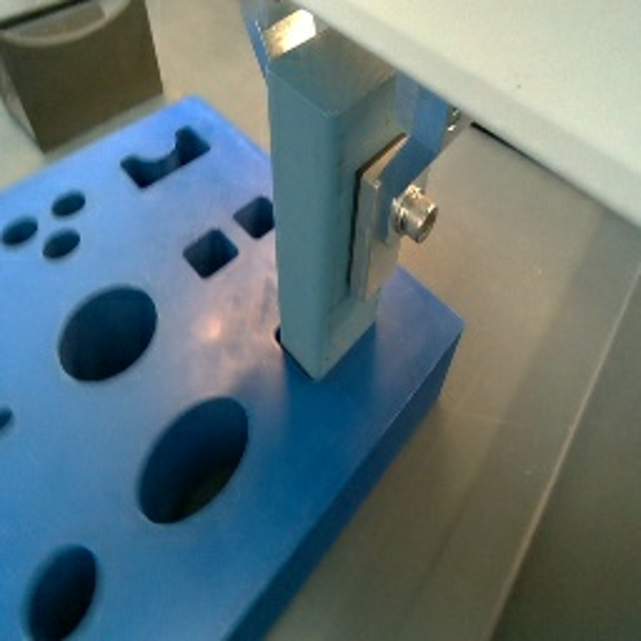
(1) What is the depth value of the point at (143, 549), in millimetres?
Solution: The point at (143, 549) sits 134 millimetres from the camera.
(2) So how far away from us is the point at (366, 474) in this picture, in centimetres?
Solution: Measured from the camera, the point at (366, 474) is 16.9 centimetres away.
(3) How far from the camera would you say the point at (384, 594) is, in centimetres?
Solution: Measured from the camera, the point at (384, 594) is 17.4 centimetres away.
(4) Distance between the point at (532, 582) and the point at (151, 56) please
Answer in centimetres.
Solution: As the crow flies, the point at (532, 582) to the point at (151, 56) is 42.0 centimetres.
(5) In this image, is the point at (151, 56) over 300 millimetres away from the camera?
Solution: yep
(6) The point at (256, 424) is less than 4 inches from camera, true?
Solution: nope
